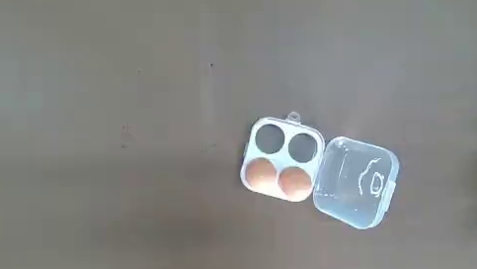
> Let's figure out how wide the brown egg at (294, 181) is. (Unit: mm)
40 millimeters.
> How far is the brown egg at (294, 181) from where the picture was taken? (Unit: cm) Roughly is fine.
51 centimeters.
